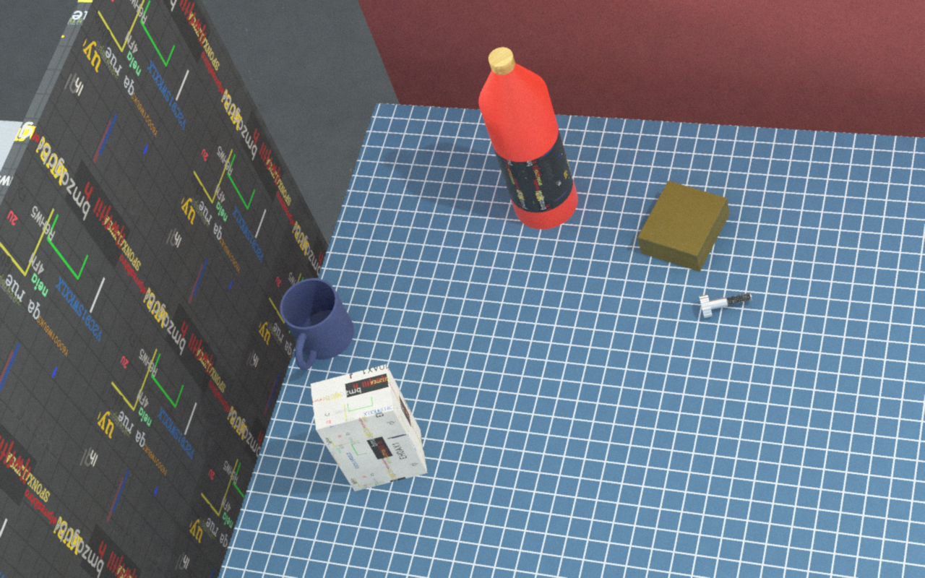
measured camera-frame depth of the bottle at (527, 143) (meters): 2.1
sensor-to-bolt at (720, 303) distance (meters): 2.2
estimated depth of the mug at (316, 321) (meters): 2.3
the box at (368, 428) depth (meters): 2.0
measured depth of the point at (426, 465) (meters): 2.1
